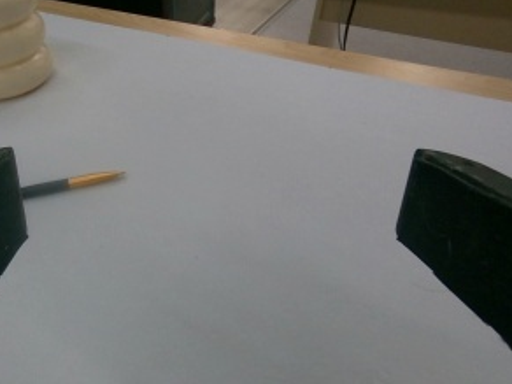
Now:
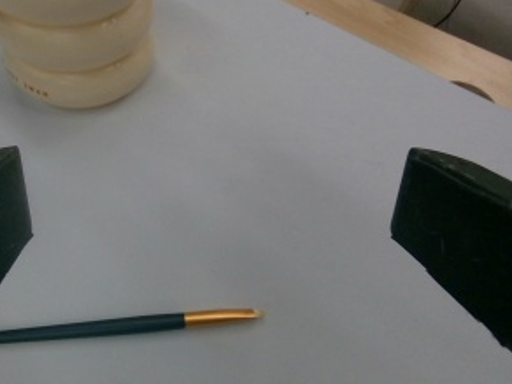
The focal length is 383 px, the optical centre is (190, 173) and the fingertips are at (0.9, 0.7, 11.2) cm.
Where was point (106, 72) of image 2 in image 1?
[14, 68]
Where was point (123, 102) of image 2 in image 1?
[32, 94]
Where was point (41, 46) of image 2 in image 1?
out of view
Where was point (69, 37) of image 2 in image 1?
out of view
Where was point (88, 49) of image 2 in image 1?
out of view
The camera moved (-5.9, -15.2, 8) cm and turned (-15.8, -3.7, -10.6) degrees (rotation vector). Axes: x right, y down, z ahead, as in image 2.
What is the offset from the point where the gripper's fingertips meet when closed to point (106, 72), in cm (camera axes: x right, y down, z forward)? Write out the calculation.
Match in image 1: (14, 68)
Lens distortion: small
With the camera's turn undone = (14, 68) rotated by (15.8, 3.7, 10.6) degrees = (56, -87)
Shift in y = -87 - 72 = -159 px
Pixels from centre = -87 - 173 = -260 px
Depth = (focal length × move down - pixels from centre × move ahead) / shift = (383 × (-15.2) - (-260) × 8) / (-159) = (-5821.6 - (-2080)) / (-159) = -3741.6 / (-159) = 23.5 cm
Right of the camera = (x - centre x) × depth / focal length = (106 - 190) × 23.5 / 383 = -5.2 cm
Down from the camera = (y - centre y) × depth / focal length = (72 - 173) × 23.5 / 383 = -6.2 cm
Offset = (right, down, depth) - fingertips = (-5.2, -6.2, 23.5) - (0.9, 0.7, 11.2) = (-6.1, -6.9, 12.3) cm
Between the fingers? no
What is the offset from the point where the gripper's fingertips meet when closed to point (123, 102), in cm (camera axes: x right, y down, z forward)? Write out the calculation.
Match in image 1: (32, 94)
Lens distortion: small
With the camera's turn undone = (32, 94) rotated by (15.8, 3.7, 10.6) degrees = (73, -51)
Shift in y = -51 - 102 = -153 px
Pixels from centre = -51 - 173 = -224 px
Depth = (focal length × move down - pixels from centre × move ahead) / shift = (383 × (-15.2) - (-224) × 8) / (-153) = (-5821.6 - (-1792)) / (-153) = -4029.6 / (-153) = 26.3 cm
Right of the camera = (x - centre x) × depth / focal length = (123 - 190) × 26.3 / 383 = -4.6 cm
Down from the camera = (y - centre y) × depth / focal length = (102 - 173) × 26.3 / 383 = -4.9 cm
Offset = (right, down, depth) - fingertips = (-4.6, -4.9, 26.3) - (0.9, 0.7, 11.2) = (-5.5, -5.6, 15.1) cm
Between the fingers? no
